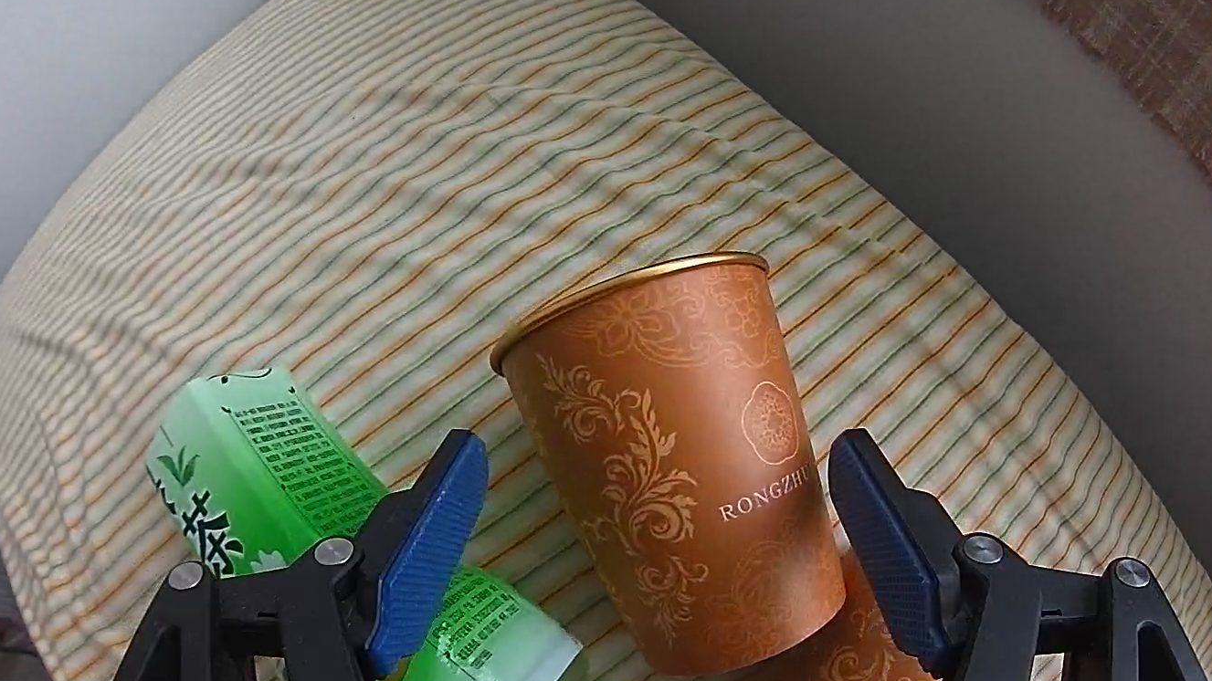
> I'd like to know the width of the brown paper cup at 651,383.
About 5.4 centimeters.
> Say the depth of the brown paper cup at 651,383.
Around 10.6 centimeters.
